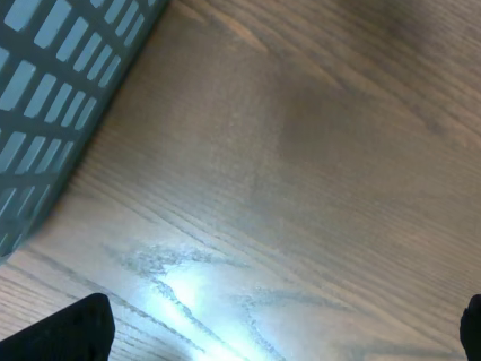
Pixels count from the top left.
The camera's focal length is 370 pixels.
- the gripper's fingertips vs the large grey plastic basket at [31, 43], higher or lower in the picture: lower
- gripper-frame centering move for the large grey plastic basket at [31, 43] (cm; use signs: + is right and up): -12.4, 5.6
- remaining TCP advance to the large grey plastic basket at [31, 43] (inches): 4.6
